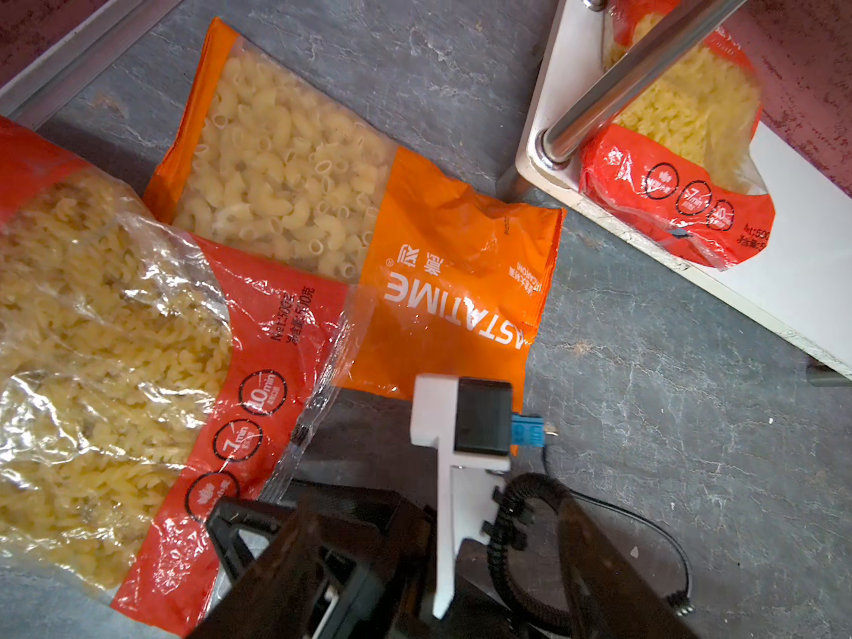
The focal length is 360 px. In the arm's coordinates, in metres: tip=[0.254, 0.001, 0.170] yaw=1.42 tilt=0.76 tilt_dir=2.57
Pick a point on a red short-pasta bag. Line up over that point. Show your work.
Red short-pasta bag: at (96, 332)
Spot straight below the gripper: (346, 451)
Gap right in the picture: about -0.120 m
Gap up in the picture: about 0.059 m
Picture right, in the arm's axes = (cos(yaw), sin(yaw)) = (cos(1.42), sin(1.42)) = (0.150, 0.989)
Picture up, in the arm's axes = (-sin(yaw), cos(yaw)) = (-0.989, 0.150)
Move = gap right * picture right + gap up * picture up = -0.120 * (0.150, 0.989) + 0.059 * (-0.989, 0.150) = (-0.076, -0.110) m
Goal = tip + move = (0.254, 0.001) + (-0.076, -0.110) = (0.178, -0.109) m
Length of the move = sqrt((-0.076)^2 + (-0.110)^2) = 0.134 m
Lined up before moving (within 0.02 m)? 0.134 >= 0.02, so no
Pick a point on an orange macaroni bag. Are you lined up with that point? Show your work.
Orange macaroni bag: at (429, 249)
Spot straight below the gripper: (346, 451)
Gap right in the picture: about 0.034 m
Gap up in the picture: about 0.114 m
Picture right, in the arm's axes = (cos(yaw), sin(yaw)) = (cos(1.42), sin(1.42)) = (0.150, 0.989)
Picture up, in the arm's axes = (-sin(yaw), cos(yaw)) = (-0.989, 0.150)
Move = gap right * picture right + gap up * picture up = 0.034 * (0.150, 0.989) + 0.114 * (-0.989, 0.150) = (-0.108, 0.051) m
Goal = tip + move = (0.254, 0.001) + (-0.108, 0.051) = (0.146, 0.052) m
Length of the move = sqrt((-0.108)^2 + 0.051^2) = 0.119 m
Lined up (within 0.02 m)? 0.119 >= 0.02, so no
